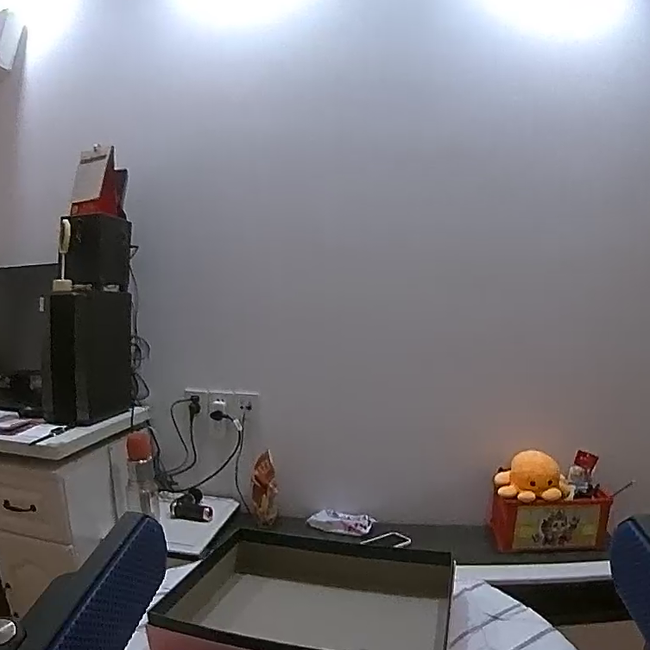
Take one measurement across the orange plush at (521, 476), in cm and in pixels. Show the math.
Actual size ≈ 18.8 cm
Endpoints: (494, 478), (561, 474)
Apparent size = √((561 − 494)² + (478 − 474)²) = 67 px
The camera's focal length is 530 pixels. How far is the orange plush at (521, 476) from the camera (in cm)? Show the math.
Depth = focal length × actual size / apparent size = 530 × 18.8 / 67 = 148.7 cm
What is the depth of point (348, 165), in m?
1.528
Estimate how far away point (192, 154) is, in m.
1.530
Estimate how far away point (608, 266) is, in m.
1.541
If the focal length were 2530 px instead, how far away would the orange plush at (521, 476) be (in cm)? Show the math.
Depth = focal length × actual size / apparent size = 2530 × 18.8 / 67 = 709.9 cm
